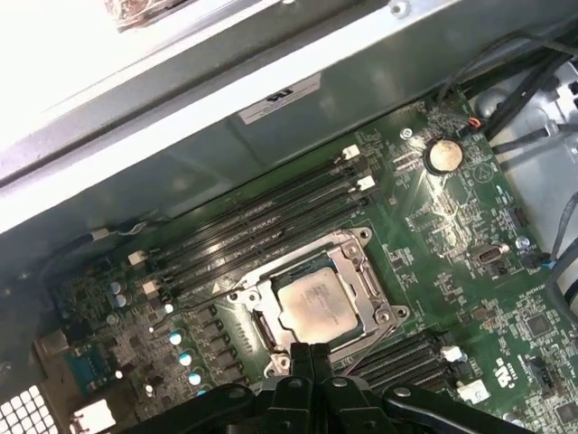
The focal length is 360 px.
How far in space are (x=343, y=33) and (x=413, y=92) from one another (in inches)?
5.73

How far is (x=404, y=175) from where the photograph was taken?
9.01 inches

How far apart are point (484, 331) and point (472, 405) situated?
0.159ft

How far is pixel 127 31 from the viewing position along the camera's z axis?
26.1 cm

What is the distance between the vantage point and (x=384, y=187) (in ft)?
0.753

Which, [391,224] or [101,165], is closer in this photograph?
[101,165]

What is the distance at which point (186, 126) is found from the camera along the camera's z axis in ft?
0.280

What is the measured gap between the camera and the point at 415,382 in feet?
0.741

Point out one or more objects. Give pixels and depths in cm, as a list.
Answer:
- coin battery (445,154): 22.2 cm
- cpu cover (366,276): 22.4 cm

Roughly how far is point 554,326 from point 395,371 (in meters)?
0.105

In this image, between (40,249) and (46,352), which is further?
(46,352)

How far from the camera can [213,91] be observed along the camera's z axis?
0.085 m

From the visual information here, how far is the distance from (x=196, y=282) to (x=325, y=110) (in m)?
0.138

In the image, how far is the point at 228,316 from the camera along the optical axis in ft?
0.771

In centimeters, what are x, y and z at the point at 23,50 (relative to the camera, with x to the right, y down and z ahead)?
(-19.7, -12.8, 26.5)

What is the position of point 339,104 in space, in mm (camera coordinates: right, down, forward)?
(24, -53, 164)

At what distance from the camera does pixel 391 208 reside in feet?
0.753

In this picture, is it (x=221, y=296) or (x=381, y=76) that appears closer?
(x=381, y=76)
